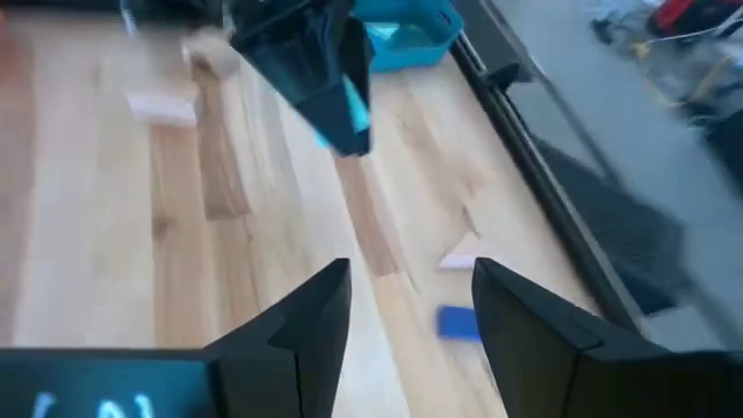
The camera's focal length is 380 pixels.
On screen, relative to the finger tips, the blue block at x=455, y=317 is lower.
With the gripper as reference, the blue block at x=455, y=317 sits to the right.
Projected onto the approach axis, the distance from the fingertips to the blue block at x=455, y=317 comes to 7.2 in.
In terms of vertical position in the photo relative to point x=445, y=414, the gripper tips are further up.
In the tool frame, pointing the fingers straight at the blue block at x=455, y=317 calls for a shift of 2.4 in right and 5.9 in down.
